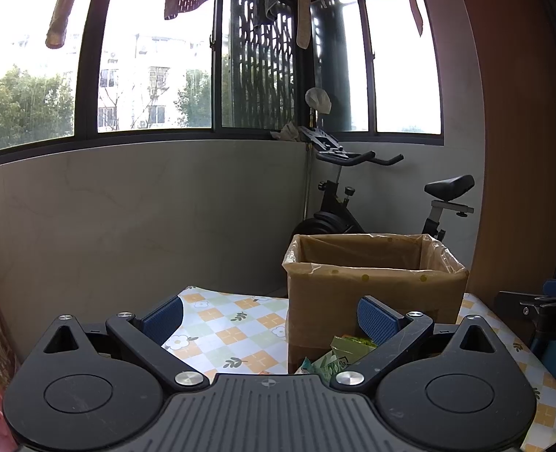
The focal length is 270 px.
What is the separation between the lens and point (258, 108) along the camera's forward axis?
177.9 centimetres

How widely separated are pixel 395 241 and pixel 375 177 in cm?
109.0

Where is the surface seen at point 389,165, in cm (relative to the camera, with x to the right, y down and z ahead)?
(61.1, -33.5, 139.6)

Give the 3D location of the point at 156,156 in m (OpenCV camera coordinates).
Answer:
(-0.559, -0.323, 1.151)

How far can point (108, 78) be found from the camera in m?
1.029

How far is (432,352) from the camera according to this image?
8.3 cm

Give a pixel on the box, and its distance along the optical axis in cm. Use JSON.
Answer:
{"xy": [348, 283], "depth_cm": 38.4}

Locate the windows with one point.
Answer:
(154,60)

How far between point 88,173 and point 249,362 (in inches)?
39.12

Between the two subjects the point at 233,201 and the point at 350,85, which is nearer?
the point at 233,201

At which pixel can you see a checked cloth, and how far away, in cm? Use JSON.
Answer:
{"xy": [234, 330], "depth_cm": 60.5}

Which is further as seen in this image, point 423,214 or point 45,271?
point 423,214

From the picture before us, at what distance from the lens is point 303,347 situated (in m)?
0.429

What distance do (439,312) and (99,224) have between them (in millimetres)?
1225

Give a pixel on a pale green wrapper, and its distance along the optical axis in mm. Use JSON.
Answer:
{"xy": [324, 367], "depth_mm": 405}

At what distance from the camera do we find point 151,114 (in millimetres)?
1245

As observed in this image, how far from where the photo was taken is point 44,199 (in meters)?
0.812

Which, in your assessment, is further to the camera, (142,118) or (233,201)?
(233,201)

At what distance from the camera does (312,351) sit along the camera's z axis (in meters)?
0.428

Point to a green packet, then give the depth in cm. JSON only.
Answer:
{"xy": [351, 347], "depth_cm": 31.3}

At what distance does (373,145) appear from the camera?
1513 millimetres

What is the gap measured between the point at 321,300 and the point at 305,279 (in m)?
0.041
